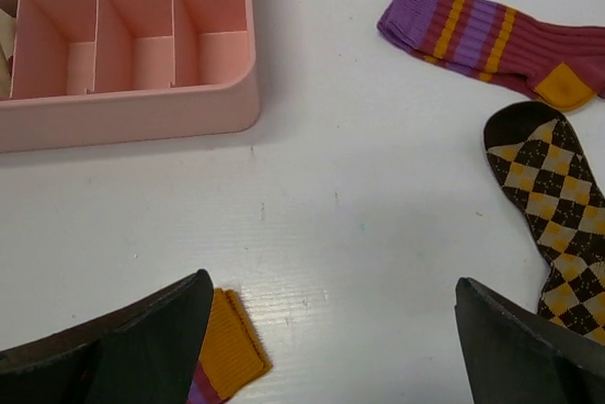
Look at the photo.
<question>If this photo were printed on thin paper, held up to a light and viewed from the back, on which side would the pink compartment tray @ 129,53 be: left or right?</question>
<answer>right</answer>
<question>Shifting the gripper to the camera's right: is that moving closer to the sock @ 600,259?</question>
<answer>yes</answer>
